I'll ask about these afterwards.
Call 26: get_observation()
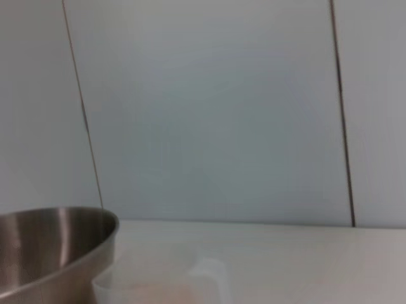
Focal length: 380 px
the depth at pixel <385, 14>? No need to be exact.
around 427 mm
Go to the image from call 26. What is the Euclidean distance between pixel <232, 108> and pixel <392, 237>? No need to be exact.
around 255 mm
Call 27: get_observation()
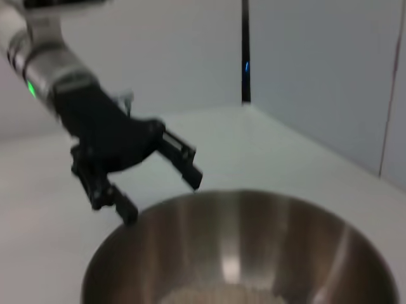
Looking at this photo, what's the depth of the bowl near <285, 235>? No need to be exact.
around 364 mm
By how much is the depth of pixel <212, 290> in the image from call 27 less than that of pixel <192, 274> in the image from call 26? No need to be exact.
75 mm
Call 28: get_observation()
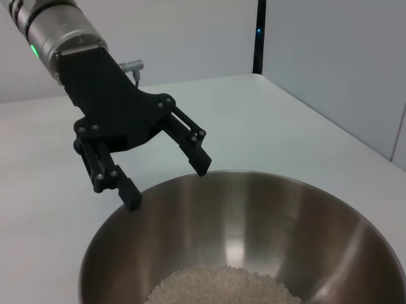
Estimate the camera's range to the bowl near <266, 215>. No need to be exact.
around 366 mm
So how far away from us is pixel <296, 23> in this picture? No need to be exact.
around 703 mm
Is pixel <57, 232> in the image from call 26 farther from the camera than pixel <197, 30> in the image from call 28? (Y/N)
N
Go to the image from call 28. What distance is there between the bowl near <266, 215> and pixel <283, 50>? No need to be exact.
around 486 mm
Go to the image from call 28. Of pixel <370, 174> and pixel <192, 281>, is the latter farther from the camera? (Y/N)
N
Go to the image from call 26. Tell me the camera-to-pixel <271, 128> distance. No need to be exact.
around 510 mm
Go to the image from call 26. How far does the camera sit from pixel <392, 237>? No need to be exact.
around 462 mm
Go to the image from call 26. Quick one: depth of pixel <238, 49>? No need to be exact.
around 504 mm
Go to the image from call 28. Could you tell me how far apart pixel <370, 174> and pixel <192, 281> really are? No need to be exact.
around 298 mm
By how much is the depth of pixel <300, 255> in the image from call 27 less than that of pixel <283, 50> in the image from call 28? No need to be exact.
412 mm
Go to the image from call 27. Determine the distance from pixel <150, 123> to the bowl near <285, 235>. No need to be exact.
around 165 mm
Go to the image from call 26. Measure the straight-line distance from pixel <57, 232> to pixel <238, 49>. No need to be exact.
around 311 mm
